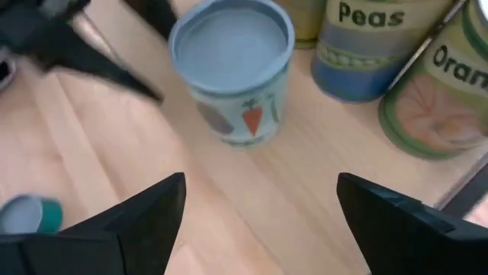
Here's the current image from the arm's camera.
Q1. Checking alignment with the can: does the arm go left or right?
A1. Left.

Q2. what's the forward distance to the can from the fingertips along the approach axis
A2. 1.5 inches.

